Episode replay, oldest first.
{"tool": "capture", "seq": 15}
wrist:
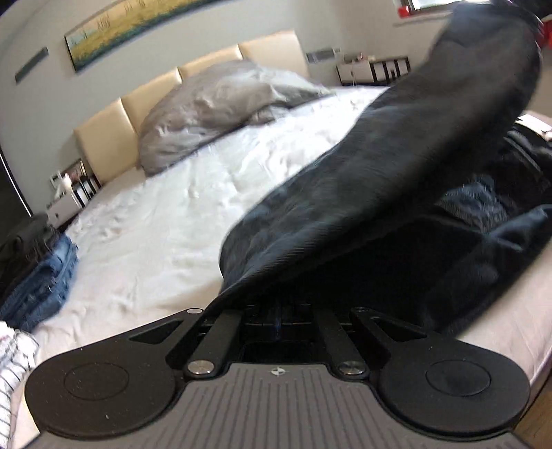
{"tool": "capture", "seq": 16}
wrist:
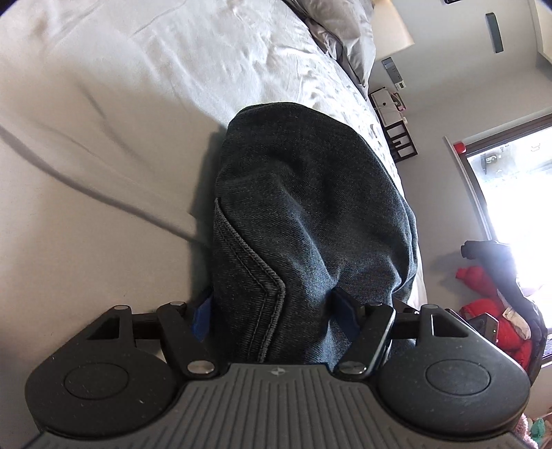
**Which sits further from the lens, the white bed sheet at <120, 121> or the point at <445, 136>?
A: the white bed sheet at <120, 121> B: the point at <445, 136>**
B

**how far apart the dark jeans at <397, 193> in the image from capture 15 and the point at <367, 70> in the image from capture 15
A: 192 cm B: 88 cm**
A

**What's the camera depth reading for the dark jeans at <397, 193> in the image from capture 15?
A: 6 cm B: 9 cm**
B

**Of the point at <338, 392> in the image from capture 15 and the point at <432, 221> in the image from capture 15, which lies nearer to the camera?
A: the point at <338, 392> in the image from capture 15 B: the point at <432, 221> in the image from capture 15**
A

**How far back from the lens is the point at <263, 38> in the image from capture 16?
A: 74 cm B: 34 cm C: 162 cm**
B

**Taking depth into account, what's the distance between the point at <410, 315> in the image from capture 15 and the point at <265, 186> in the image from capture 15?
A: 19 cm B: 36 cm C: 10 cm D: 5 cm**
B

